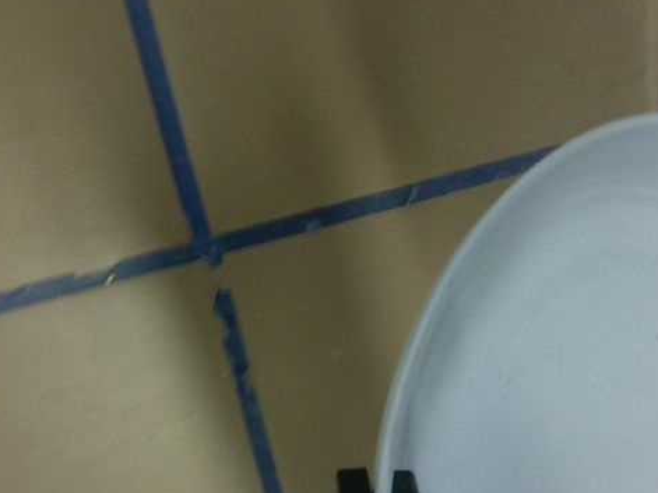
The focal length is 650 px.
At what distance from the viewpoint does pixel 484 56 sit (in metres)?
0.328

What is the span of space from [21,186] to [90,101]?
5.2 cm

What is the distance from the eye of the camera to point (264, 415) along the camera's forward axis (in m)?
0.365

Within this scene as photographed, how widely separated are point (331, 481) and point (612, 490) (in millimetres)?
218

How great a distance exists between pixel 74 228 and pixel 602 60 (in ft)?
0.910

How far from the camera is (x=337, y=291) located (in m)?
0.351

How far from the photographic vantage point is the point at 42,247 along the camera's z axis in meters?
0.318

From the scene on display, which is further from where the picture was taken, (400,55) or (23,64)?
(400,55)

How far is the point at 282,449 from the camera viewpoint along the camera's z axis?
0.373 metres

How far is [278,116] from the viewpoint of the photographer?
319mm

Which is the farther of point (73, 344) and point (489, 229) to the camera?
point (73, 344)

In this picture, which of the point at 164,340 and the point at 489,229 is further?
the point at 164,340

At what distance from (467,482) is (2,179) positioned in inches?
9.78

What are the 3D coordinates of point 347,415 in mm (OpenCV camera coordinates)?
(11, 98, 374)

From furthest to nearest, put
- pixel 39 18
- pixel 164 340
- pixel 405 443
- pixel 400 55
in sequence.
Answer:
pixel 164 340, pixel 400 55, pixel 39 18, pixel 405 443

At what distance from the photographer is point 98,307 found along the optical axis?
1.086ft

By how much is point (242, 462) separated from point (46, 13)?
251 millimetres

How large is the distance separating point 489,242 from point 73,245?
0.720ft

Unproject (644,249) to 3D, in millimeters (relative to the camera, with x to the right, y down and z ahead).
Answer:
(95, 1, 196)

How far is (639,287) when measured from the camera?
0.197 meters

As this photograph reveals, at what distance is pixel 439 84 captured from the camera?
0.328 metres

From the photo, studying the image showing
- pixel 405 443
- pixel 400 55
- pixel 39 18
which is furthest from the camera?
pixel 400 55

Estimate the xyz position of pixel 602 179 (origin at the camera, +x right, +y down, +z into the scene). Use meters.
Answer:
(0.078, -0.019, 0.188)
